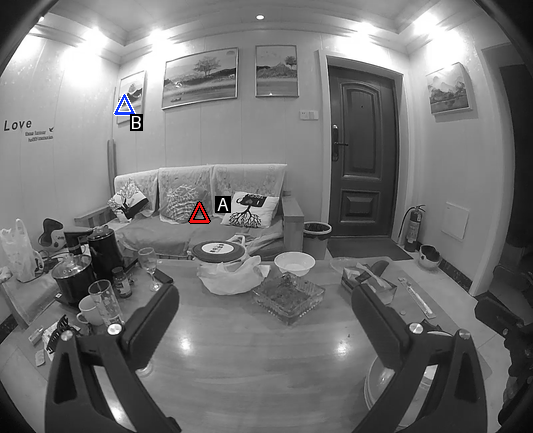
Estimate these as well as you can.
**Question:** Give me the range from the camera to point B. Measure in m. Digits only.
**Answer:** 1.61

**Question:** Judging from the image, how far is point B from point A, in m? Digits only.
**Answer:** 1.65

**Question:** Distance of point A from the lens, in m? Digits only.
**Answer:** 1.77

